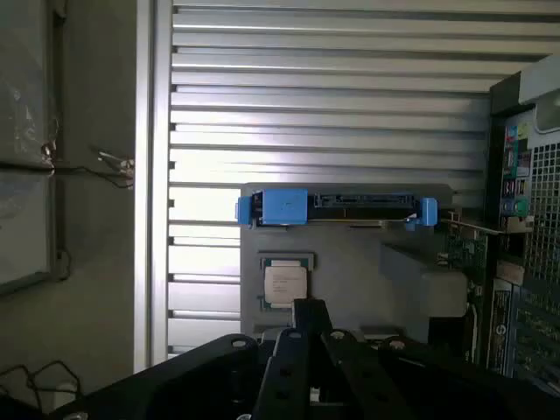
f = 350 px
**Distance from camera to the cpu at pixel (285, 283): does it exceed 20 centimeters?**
yes

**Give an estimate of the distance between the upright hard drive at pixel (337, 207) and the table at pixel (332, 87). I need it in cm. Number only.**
19.8

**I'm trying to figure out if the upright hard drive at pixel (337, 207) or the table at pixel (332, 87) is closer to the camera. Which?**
upright hard drive

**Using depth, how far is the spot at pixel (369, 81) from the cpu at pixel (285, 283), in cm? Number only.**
22.3

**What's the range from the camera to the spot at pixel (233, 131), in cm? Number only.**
36.0

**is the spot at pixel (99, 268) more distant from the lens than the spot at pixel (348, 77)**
yes

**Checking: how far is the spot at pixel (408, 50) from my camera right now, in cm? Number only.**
35.1

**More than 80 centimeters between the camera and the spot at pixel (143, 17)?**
no

